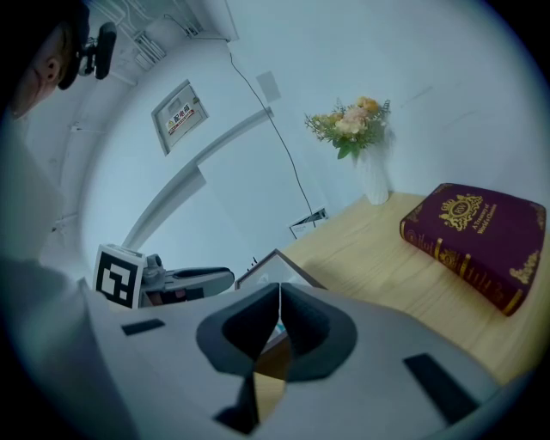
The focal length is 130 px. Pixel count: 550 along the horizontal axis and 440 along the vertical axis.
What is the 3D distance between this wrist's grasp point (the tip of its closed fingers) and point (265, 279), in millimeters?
195

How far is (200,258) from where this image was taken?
110.4 centimetres

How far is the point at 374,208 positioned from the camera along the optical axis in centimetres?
34.5

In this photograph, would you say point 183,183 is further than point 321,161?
Yes

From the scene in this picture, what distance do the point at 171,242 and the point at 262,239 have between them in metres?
0.962

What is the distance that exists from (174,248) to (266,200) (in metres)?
1.073

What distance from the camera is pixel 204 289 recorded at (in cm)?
14.9

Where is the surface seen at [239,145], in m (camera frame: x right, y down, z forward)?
(-0.268, -0.510, 0.811)

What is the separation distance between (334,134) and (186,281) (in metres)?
0.443

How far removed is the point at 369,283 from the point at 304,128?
2.737 ft

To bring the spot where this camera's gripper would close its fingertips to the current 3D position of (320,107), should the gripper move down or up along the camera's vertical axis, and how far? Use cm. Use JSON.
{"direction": "up", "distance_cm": 52.6}

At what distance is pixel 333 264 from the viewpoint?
275 mm

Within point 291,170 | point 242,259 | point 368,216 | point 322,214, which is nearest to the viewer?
point 368,216

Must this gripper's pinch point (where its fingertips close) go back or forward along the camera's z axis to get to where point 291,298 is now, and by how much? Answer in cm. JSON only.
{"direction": "back", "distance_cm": 2.6}

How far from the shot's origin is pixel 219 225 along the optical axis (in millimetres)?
1024

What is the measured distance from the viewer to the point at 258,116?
29.67 inches

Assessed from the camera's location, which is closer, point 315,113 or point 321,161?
point 315,113

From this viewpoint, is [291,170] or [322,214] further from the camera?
[322,214]

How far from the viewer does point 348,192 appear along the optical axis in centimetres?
66.1

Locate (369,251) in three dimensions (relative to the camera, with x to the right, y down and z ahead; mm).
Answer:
(191, 68, 236)

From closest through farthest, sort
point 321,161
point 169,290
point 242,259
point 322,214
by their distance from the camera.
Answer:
1. point 169,290
2. point 321,161
3. point 322,214
4. point 242,259

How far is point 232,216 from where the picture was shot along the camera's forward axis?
3.050 feet

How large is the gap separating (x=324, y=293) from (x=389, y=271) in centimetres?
18.6

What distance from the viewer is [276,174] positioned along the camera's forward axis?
0.858m

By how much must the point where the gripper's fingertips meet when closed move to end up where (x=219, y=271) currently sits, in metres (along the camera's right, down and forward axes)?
(-0.087, 0.031, 0.083)

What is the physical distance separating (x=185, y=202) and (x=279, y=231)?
0.857 m

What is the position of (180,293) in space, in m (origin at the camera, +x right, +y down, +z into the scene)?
(-0.121, 0.092, 0.125)
